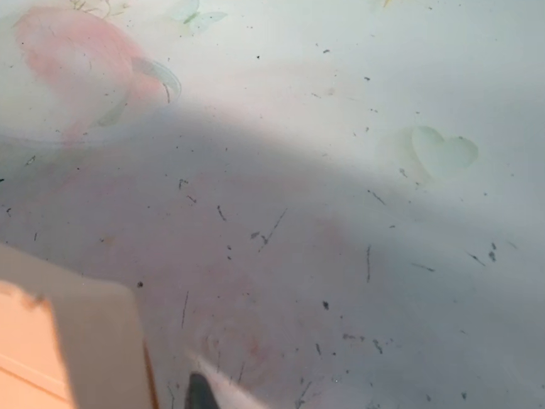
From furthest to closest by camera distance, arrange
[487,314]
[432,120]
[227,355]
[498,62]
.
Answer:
1. [498,62]
2. [432,120]
3. [487,314]
4. [227,355]

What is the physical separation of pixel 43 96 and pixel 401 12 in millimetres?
272

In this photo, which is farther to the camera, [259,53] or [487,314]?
[259,53]

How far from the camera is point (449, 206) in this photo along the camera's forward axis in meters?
0.265

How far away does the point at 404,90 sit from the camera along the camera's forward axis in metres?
0.301

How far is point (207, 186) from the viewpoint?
262mm

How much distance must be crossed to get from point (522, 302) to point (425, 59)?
5.92 inches

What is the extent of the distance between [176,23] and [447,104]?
19.7cm

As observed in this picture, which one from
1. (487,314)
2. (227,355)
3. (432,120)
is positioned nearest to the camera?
(227,355)

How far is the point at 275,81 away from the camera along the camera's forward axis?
0.303 m

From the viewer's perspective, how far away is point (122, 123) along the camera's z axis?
281 mm

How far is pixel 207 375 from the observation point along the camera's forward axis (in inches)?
8.45

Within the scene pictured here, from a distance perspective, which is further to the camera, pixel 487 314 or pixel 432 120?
pixel 432 120

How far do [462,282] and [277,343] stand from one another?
0.309ft

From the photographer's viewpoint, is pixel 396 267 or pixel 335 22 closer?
pixel 396 267

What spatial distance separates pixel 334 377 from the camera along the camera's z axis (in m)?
0.220

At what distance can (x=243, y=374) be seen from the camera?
21.6 centimetres

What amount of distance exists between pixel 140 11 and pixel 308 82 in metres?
0.156

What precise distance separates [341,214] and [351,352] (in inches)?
2.65

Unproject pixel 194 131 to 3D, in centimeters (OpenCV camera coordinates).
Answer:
(-5.2, -4.5, 28.0)

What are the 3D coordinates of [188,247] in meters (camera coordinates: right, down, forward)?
(-0.049, 0.023, 0.243)

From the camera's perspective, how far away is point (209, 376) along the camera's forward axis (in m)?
0.214

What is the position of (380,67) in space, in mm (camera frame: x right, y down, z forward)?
(68, -87, 310)
